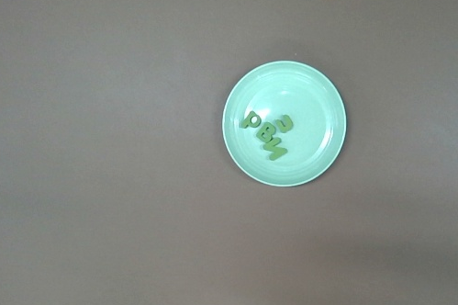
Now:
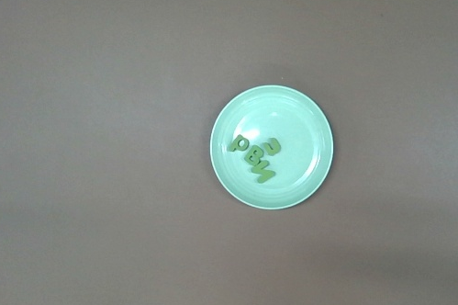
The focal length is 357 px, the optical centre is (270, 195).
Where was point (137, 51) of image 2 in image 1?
[149, 25]
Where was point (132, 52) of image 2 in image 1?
[144, 26]
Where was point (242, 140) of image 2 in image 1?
[255, 116]
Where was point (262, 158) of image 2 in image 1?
[275, 135]
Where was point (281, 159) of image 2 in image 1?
[293, 136]
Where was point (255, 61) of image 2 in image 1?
[269, 36]
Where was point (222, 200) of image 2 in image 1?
[234, 177]
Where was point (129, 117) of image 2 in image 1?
[142, 92]
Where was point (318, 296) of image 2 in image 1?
[327, 273]
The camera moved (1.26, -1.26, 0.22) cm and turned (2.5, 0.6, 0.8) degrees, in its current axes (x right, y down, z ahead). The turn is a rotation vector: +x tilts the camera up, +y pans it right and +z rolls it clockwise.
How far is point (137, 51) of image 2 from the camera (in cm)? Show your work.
Match in image 1: (149, 25)
Lens distortion: small
With the camera's turn undone = (149, 25) rotated by (-2.5, -0.6, -0.8) degrees = (145, 45)
Disparity in x = 145 - 137 = 8 px, too small to triangulate
Depth: about 59.0 cm
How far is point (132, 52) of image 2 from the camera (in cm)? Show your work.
Match in image 1: (144, 26)
Lens distortion: small
With the camera's turn undone = (144, 26) rotated by (-2.5, -0.6, -0.8) degrees = (140, 46)
Disparity in x = 140 - 132 = 8 px, too small to triangulate
Depth: about 59.0 cm
